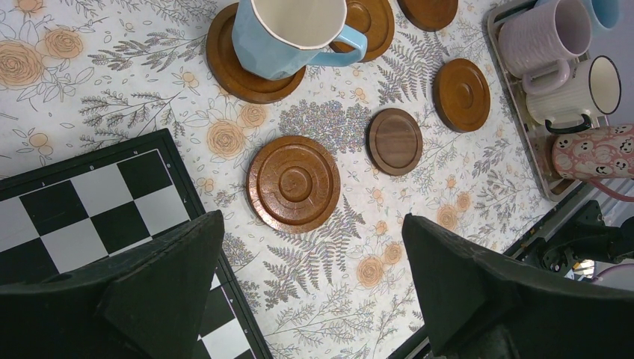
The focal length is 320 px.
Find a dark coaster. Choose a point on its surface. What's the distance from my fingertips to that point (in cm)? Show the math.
Where the fingertips would meet: pixel (313, 223), depth ≈ 14.9 cm
Dark coaster: pixel (294, 182), depth ≈ 36.3 cm
Forward = object depth - fingertip depth = 36.3 - 14.9 = 21.4 cm
Right of the fingertips ≈ -2.5 cm
Down from the fingertips ≈ -1.9 cm
Total distance = sqrt(forward^2 + right^2 + down^2) = sqrt(21.4^2 + (-2.5)^2 + (-1.9)^2) = 21.6 cm
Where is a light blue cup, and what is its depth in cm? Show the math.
Pixel: (271, 54)
Edges: (232, 40), (366, 40)
Apparent span = 366 - 232 = 134 px
Actual span ≈ 12.1 cm
Distance from the camera = focal length * actual span / apparent span = 320 * 12.1 / 134 = 28.9 cm
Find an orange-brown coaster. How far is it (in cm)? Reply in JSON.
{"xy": [256, 90], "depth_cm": 34.4}
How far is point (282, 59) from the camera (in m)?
0.272
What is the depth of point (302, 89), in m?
0.377
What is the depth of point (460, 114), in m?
0.470
